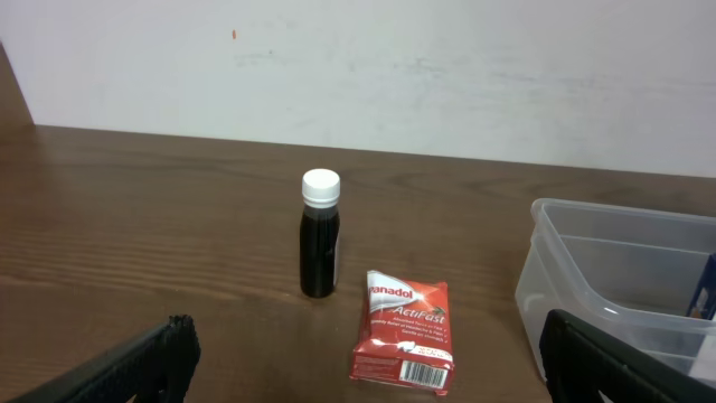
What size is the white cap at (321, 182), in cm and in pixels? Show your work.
Real size ≈ 3.0 cm
Edges: (321, 169), (321, 207)
Size in pixels = 207 - 169 = 38 px
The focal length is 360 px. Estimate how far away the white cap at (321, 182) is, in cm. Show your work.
Depth = focal length * real size / size in pixels = 360 * 3.0 / 38 = 28.4 cm
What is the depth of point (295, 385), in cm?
25.5
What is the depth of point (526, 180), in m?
0.558
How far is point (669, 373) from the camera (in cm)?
6.2
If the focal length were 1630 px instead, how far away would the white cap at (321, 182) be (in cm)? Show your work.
Depth = focal length * real size / size in pixels = 1630 * 3.0 / 38 = 128.7 cm
